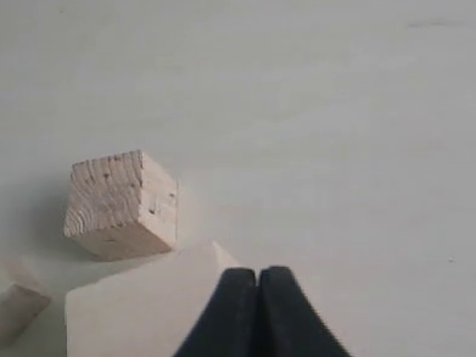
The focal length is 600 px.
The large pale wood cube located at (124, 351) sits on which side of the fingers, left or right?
Left.
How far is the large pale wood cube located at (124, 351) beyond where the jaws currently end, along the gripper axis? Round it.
About 0.12 m.
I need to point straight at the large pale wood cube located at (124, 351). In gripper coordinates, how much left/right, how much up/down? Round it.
0.06 m to the left; 0.11 m down.
